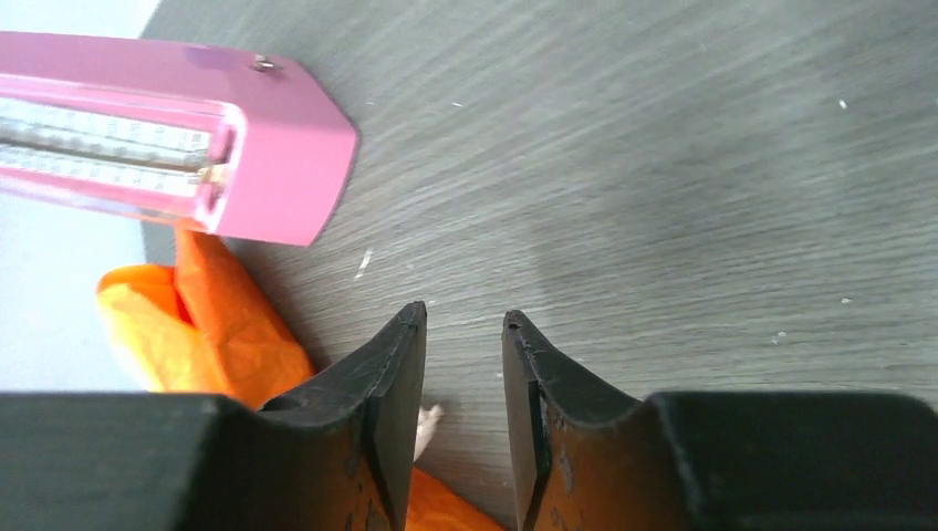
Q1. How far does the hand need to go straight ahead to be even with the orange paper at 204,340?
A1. 6.1 centimetres

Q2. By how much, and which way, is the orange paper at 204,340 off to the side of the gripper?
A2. 15.4 centimetres to the left

